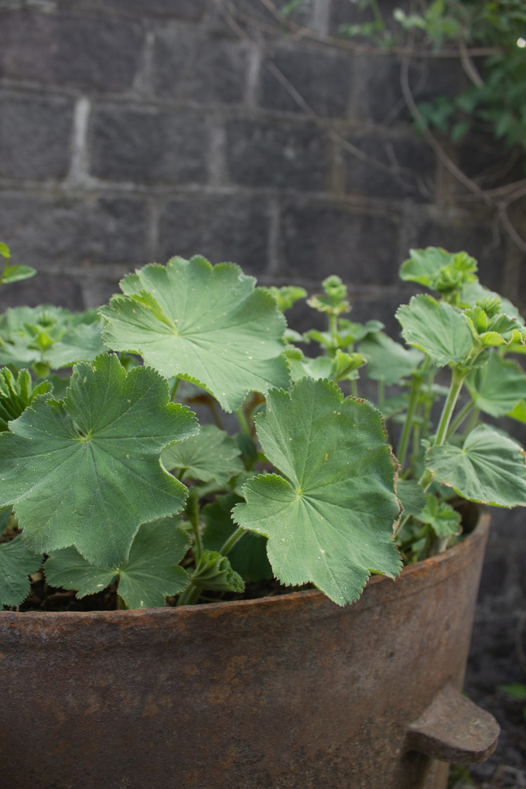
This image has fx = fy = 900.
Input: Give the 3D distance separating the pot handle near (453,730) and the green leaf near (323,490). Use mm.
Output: Taking depth into account, the pot handle near (453,730) and the green leaf near (323,490) are 156 millimetres apart.
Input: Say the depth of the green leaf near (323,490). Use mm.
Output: The photo places the green leaf near (323,490) at a depth of 454 millimetres.
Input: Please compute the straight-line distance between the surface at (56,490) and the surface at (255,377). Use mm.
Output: The surface at (255,377) lies at a distance from the surface at (56,490) of about 118 millimetres.
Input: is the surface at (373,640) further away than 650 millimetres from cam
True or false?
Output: false
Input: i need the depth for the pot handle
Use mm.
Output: From the viewpoint of this photo, the pot handle is 488 millimetres away.
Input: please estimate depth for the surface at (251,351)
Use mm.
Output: The surface at (251,351) appears at a camera distance of 490 millimetres.
